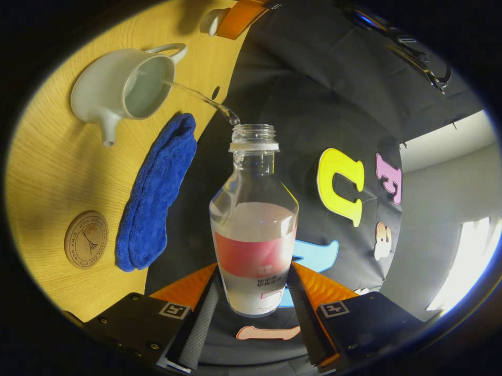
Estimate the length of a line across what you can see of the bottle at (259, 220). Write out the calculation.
Physical size ≈ 5.0 cm
Edges: (210, 220), (296, 220)
Size in pixels = 296 − 210 = 86 px
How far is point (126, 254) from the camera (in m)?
0.21
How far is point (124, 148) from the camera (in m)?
0.17
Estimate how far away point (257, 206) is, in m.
0.09
